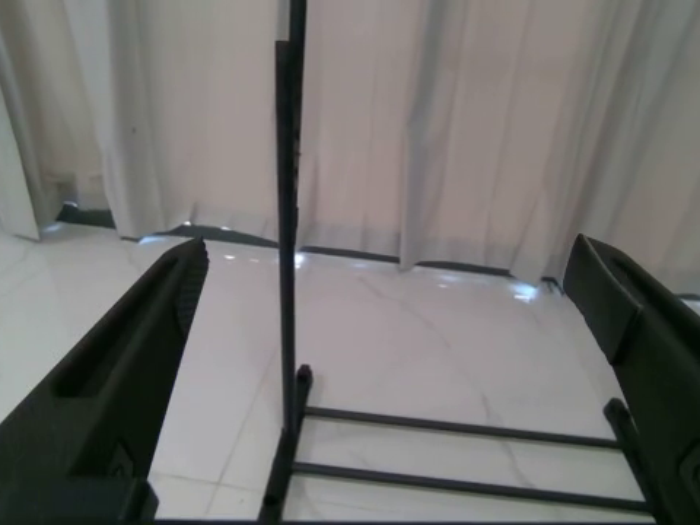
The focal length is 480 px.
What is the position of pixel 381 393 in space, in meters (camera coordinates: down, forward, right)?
(0.301, 1.089, 0.073)

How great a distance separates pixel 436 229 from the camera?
155.1 cm

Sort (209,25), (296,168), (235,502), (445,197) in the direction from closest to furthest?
1. (296,168)
2. (235,502)
3. (209,25)
4. (445,197)

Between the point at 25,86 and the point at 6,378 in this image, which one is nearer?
the point at 6,378

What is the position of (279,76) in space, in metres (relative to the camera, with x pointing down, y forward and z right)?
(-0.216, 0.549, -0.081)

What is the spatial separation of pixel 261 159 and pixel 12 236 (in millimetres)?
885

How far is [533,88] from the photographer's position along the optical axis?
50.89 inches

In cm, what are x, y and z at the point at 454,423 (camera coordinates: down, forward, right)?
(34.7, 101.6, 22.5)

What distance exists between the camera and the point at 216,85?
54.65 inches

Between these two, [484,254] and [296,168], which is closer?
[296,168]

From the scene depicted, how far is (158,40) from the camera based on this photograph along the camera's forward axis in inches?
52.75

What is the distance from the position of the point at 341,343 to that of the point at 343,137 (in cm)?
62.0

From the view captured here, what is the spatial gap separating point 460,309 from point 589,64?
744 mm

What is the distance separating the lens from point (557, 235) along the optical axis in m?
1.454

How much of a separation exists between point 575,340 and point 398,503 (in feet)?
2.443

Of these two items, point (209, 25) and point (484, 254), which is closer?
point (209, 25)

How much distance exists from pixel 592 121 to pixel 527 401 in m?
0.780

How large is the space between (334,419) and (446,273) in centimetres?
73.4

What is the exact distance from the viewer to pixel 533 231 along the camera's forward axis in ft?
4.829

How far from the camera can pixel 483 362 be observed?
1.207m

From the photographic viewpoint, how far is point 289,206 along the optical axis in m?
0.632

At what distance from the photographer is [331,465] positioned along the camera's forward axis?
90.0 cm

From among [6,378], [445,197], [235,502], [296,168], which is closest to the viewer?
[296,168]
